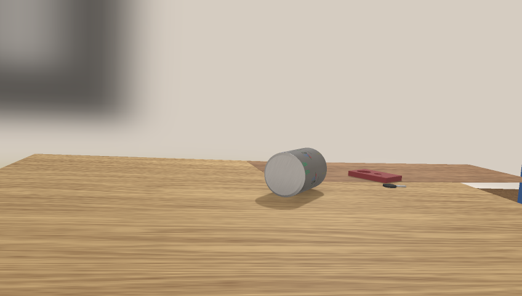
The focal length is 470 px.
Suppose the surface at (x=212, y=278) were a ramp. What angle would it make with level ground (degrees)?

0

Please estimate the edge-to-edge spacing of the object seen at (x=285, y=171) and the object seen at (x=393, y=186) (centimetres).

14.3

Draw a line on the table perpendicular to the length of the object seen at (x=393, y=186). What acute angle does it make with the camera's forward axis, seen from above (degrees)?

8

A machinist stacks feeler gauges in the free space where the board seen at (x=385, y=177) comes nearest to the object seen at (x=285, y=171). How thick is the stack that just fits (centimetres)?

17.2

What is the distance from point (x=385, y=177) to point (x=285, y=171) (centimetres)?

28.7

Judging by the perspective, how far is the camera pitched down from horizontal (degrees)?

7

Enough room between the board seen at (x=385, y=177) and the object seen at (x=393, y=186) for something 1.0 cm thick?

yes

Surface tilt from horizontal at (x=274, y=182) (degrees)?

90

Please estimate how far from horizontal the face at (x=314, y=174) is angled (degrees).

89

